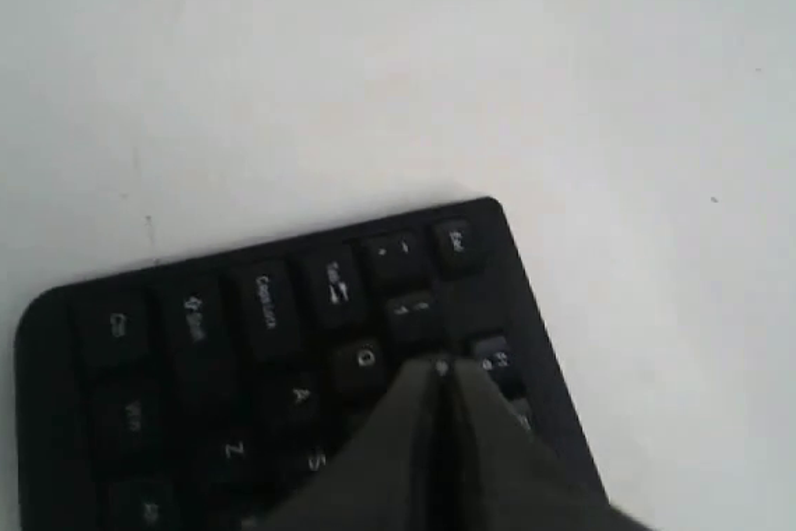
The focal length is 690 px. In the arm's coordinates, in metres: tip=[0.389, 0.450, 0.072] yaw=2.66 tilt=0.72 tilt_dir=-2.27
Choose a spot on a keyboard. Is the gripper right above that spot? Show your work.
Keyboard: pixel (187, 391)
Where the gripper would land: (374, 464)
Error right in the picture ≈ -0.051 m
Error up in the picture ≈ 0.015 m
Picture right, in the arm's axes = (cos(yaw), sin(yaw)) = (cos(2.66), sin(2.66)) = (-0.886, 0.463)
Picture up, in the arm's axes = (-sin(yaw), cos(yaw)) = (-0.463, -0.886)
Move = error right × picture right + error up × picture up = -0.051 × (-0.886, 0.463) + 0.015 × (-0.463, -0.886) = (0.038, -0.037) m
Goal = tip + move = (0.389, 0.450) + (0.038, -0.037) = (0.427, 0.413) m
Distance to move = √(0.038² + (-0.037)²) = 0.053 m
Lined up (within 0.02 m)? 0.053 ≥ 0.02, so no
